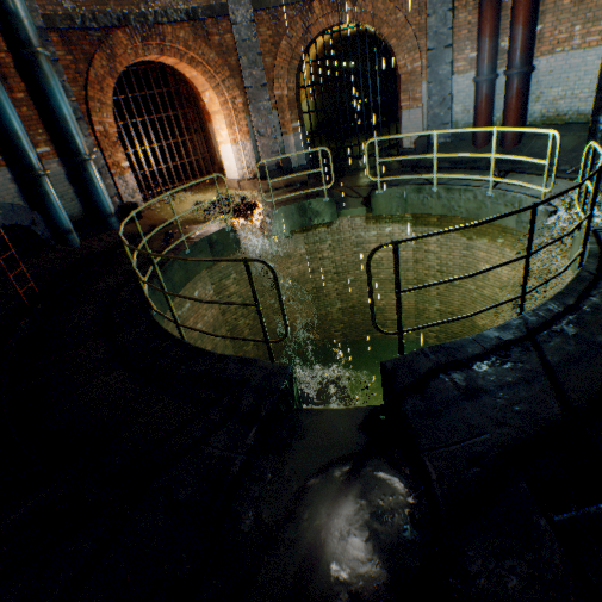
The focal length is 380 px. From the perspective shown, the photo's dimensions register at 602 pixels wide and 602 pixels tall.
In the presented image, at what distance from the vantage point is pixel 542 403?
3.04m

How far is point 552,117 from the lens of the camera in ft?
32.8

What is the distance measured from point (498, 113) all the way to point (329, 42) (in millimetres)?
13035

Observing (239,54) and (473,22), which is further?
(239,54)

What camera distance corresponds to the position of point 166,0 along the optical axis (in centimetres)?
1063

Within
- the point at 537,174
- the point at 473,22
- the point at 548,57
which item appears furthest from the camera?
the point at 473,22

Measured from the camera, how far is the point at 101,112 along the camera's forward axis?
10161mm

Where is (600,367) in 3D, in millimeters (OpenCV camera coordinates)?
(2626, 594, 3275)

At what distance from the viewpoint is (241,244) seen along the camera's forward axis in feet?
33.8

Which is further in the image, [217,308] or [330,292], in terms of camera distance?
[330,292]

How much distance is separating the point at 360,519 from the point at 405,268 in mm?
9406

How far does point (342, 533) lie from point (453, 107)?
40.4 feet

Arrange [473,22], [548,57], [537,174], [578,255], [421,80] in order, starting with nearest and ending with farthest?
[578,255] < [537,174] < [548,57] < [473,22] < [421,80]

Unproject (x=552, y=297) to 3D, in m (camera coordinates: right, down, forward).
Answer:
(2.90, -0.03, 4.36)

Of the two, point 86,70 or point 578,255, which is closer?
point 578,255

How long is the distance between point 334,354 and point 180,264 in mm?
6714

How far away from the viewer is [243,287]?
1074 cm

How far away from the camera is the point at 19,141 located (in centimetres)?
825

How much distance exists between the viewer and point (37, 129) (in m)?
9.09

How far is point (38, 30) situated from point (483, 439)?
459 inches

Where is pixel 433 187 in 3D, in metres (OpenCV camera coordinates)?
(3.26, -2.75, 9.50)

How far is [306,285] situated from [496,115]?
719cm

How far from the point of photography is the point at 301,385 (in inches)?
522
